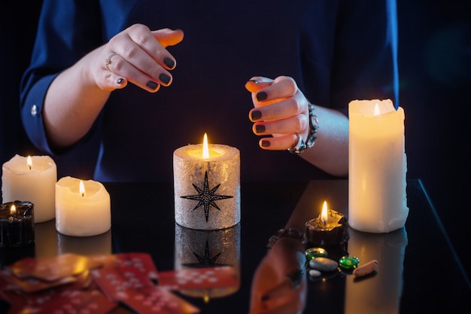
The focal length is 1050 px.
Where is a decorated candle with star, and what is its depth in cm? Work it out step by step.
Position in the image: (207, 186)
Edge pixels: (205, 134), (208, 229)
Apparent span = sqrt((208 - 205)^2 + (229 - 134)^2) = 95 px
Physical span ≈ 10.6 cm
Distance from the camera = focal length * physical span / apparent span = 1050 * 10.6 / 95 = 117.2 cm
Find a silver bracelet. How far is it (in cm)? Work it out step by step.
Position in the image: (310, 135)
Edge pixels: (299, 153), (313, 105)
Apparent span = sqrt((313 - 299)^2 + (153 - 105)^2) = 50 px
Physical span ≈ 6.1 cm
Distance from the camera = focal length * physical span / apparent span = 1050 * 6.1 / 50 = 128.1 cm
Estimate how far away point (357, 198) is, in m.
1.184
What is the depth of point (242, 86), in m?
1.499
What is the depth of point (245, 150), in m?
1.532
